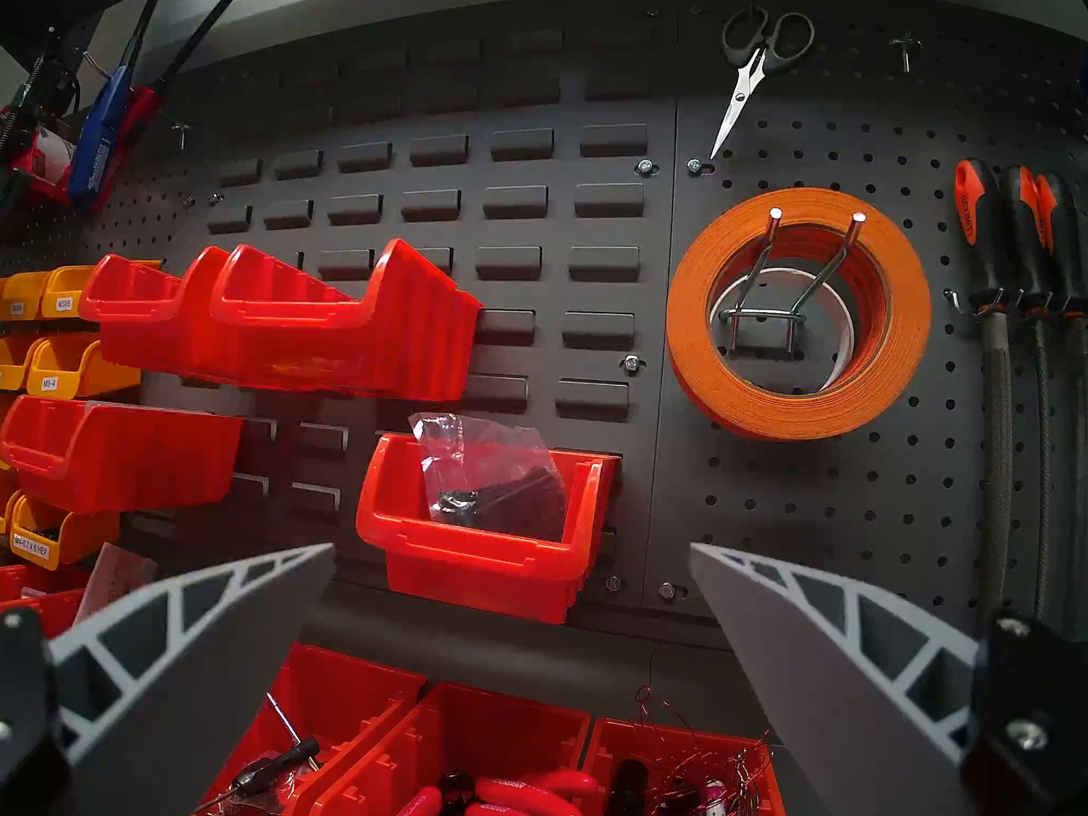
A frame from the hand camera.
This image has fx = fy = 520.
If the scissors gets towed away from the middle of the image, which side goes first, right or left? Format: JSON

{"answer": "right"}

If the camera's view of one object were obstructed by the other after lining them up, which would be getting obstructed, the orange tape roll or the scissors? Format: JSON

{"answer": "the scissors"}

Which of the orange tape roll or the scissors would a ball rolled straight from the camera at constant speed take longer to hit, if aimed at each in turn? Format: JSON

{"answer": "the scissors"}

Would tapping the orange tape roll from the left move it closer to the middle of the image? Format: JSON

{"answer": "no"}

